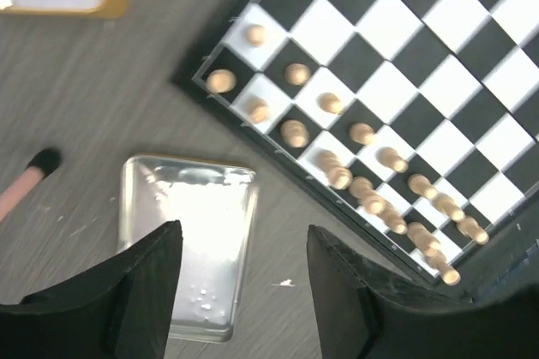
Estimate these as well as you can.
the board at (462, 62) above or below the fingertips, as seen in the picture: Above
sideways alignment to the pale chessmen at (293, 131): Right 3.9 cm
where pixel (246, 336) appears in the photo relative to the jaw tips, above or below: Below
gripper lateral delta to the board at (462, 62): Right 17.1 cm
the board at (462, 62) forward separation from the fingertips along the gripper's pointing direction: 17.5 cm
